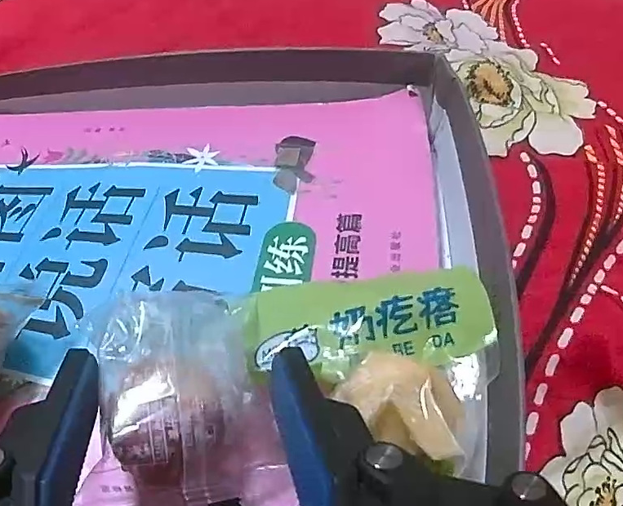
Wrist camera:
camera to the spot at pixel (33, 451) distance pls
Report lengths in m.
The camera is 0.073m from the spot at pixel (33, 451).
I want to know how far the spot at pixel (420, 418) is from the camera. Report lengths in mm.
Somewhere near 107mm.
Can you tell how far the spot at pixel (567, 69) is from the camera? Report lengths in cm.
Close to 27.1cm.
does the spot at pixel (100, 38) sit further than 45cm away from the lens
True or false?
false
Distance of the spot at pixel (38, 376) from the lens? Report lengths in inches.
That's 5.7in.
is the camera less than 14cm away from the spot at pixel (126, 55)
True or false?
false
